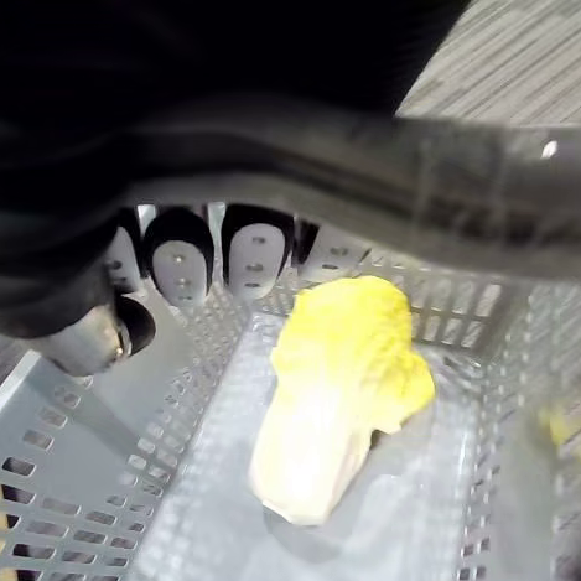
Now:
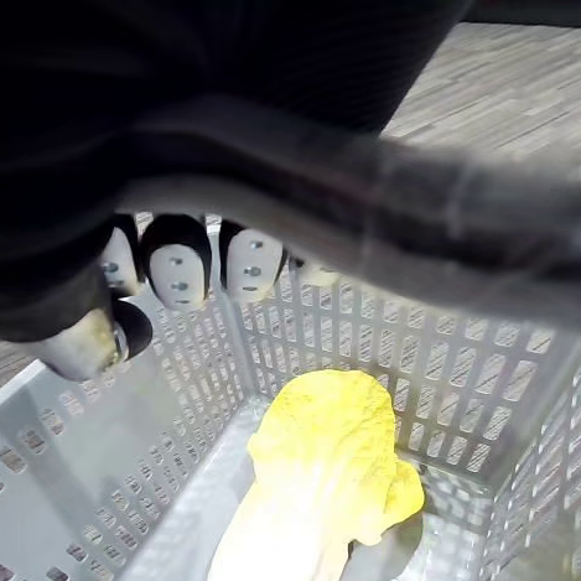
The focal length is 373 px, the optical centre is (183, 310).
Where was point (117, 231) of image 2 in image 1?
on the gripper
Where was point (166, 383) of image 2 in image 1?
hidden
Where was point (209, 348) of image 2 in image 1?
hidden
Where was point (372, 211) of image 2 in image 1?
on the gripper
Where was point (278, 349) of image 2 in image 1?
hidden
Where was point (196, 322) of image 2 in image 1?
hidden
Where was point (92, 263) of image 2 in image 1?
on the gripper
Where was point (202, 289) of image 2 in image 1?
on the gripper
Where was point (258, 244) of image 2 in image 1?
on the gripper
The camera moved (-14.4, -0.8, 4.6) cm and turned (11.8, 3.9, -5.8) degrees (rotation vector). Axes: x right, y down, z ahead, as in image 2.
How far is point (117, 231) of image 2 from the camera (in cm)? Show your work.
Same point in image 1: it moves with the camera, so can't triangulate
Depth ≈ 8.5 cm
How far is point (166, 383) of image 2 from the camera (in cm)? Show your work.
Same point in image 1: hidden, so can't triangulate
Depth ≈ 27.1 cm
